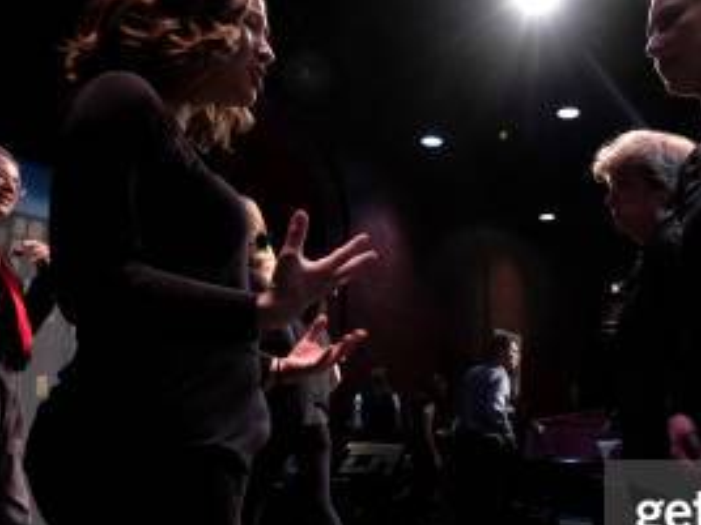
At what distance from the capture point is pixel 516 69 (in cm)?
717

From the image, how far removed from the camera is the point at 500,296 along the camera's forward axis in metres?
10.8

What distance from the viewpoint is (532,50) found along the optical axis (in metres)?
6.74

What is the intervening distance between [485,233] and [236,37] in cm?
1011

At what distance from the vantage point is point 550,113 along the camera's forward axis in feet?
27.1

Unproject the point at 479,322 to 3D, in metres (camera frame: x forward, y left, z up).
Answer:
(10.40, -2.05, -0.94)

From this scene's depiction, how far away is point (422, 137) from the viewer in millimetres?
8766

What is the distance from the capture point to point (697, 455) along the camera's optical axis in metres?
1.19

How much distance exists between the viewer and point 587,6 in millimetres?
5829

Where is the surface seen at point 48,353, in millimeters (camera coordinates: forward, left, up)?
(5266, 2074, -691)

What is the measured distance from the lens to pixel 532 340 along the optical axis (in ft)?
37.4

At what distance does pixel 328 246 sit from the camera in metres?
7.37

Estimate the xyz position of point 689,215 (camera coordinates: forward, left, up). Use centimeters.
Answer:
(110, -57, 8)
